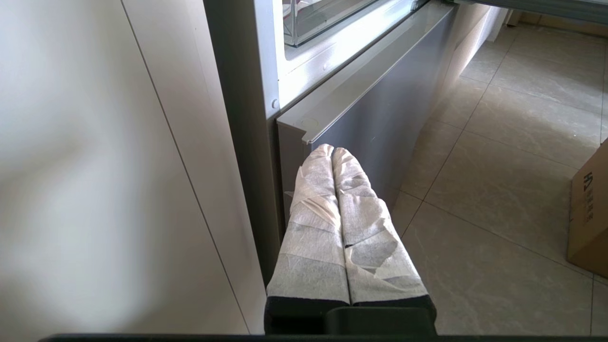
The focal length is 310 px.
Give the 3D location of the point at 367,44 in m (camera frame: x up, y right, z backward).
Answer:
(0.212, 0.104, -0.502)

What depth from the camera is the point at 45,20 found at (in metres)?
0.172

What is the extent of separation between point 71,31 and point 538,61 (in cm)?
257.6

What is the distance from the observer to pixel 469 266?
1070mm

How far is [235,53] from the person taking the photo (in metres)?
0.301

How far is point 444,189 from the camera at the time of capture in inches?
51.66

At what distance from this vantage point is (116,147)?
0.769 feet

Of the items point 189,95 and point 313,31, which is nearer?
point 189,95

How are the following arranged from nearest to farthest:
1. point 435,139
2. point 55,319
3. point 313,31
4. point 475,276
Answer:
point 55,319, point 313,31, point 475,276, point 435,139

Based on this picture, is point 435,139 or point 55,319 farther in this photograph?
point 435,139

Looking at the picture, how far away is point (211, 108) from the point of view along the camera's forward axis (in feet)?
0.977

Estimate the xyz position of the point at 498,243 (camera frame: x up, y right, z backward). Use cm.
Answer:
(-25.0, 70.7, -112.3)

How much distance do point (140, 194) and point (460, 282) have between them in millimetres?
1066

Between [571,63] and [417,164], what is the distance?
58.46 inches

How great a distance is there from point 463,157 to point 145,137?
1.475 meters

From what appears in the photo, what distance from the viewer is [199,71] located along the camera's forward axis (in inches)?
10.55

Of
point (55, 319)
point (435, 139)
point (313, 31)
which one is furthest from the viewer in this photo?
point (435, 139)

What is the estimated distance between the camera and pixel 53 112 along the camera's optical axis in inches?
7.56

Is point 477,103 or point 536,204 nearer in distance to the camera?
point 536,204

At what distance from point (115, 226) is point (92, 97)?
11.2cm

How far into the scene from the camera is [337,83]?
0.413 metres

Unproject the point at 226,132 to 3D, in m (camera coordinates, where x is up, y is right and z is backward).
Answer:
(0.045, -0.082, -0.330)

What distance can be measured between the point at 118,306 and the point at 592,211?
138.5 centimetres
